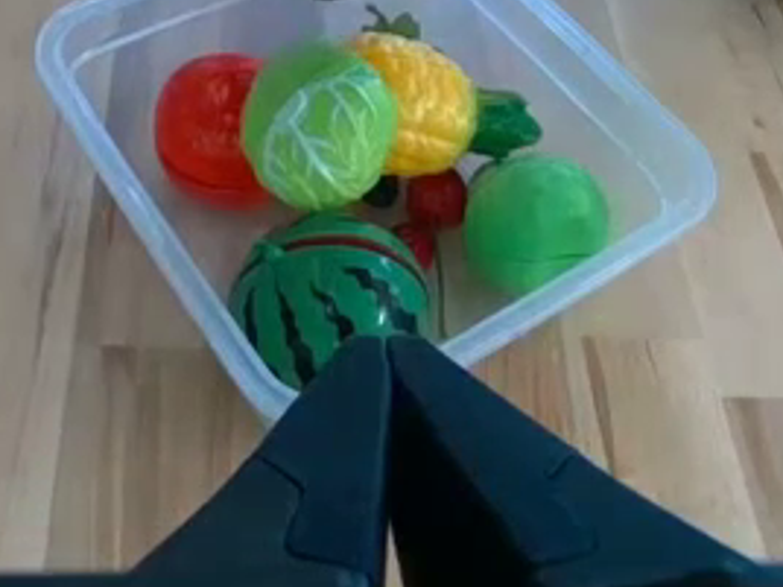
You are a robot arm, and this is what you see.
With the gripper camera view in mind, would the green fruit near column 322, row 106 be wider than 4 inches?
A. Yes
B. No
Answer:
B
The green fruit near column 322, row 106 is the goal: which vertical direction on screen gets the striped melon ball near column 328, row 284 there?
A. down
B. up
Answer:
B
